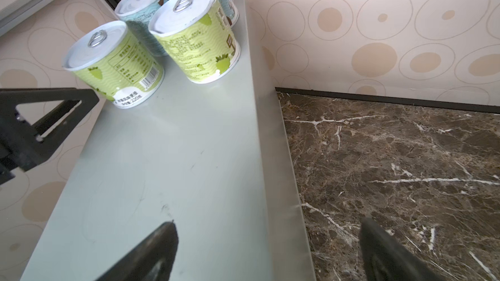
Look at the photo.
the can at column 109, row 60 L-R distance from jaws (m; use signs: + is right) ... -0.161
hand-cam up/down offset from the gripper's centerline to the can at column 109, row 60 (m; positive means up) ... 0.054
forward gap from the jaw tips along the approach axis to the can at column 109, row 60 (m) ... 0.142
